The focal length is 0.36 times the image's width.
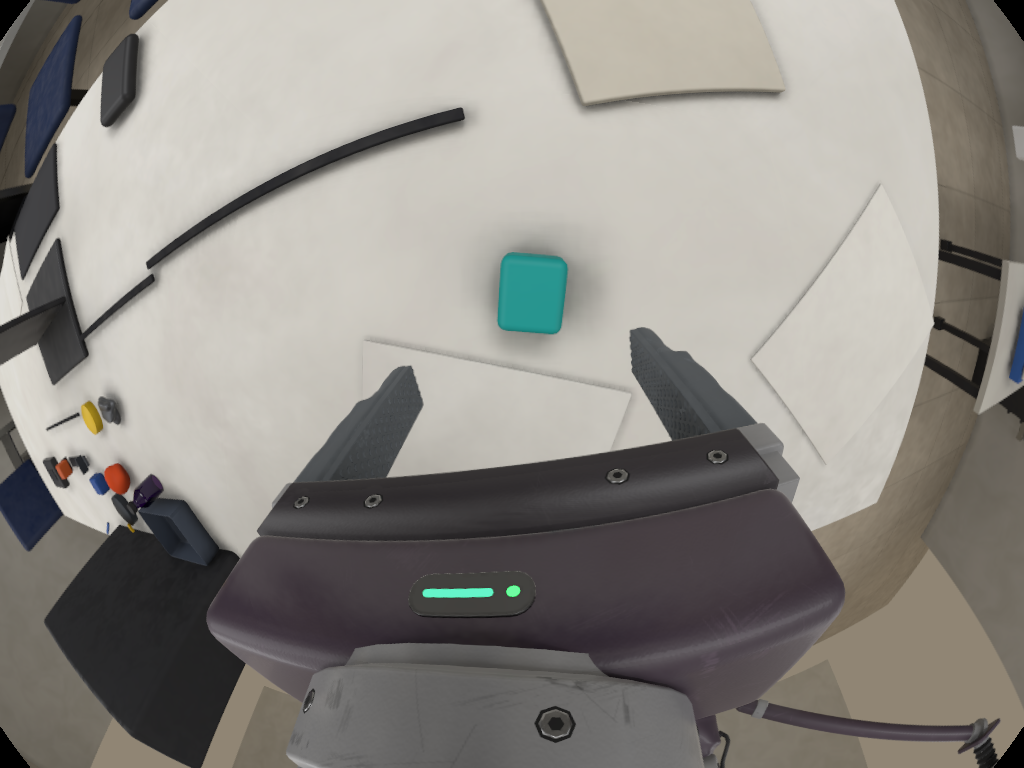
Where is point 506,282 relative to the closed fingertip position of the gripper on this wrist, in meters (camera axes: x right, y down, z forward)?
(-0.009, -0.073, 0.104)

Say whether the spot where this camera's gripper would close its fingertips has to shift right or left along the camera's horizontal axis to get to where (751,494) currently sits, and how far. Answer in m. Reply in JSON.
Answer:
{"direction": "right", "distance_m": 0.036}

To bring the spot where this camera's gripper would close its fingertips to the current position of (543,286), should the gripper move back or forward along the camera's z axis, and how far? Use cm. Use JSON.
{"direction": "forward", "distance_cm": 10.3}

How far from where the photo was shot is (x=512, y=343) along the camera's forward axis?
353 mm

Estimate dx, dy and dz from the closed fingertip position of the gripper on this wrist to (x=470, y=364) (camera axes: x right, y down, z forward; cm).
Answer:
(-4.5, -1.1, 17.4)

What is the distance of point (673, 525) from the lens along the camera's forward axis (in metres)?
0.05

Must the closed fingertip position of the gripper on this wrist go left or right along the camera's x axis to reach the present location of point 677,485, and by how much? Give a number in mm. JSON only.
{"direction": "right", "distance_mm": 25}

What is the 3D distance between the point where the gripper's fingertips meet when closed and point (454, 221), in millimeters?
190

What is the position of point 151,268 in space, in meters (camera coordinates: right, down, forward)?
(-0.497, -0.159, 0.321)

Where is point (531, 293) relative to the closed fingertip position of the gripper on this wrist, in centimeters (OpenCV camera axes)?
(1.1, -6.5, 10.6)

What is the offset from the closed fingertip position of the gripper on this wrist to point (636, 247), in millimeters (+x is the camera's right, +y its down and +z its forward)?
(108, -116, 122)

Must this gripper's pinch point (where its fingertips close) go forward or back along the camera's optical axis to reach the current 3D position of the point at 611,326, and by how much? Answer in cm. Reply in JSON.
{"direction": "forward", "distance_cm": 15.5}

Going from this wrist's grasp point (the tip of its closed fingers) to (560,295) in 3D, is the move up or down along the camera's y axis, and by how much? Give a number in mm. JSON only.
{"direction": "up", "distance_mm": 64}

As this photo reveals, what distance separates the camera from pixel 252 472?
0.45 metres

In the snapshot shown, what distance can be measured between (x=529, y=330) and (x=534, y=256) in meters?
0.06

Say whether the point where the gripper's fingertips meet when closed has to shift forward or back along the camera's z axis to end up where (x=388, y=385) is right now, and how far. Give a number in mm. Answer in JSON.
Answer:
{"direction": "back", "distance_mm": 20}

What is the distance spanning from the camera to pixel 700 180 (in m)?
0.28

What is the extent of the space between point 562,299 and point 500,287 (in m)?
0.05

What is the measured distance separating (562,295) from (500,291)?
0.166 feet

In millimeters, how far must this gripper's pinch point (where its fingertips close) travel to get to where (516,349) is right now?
172
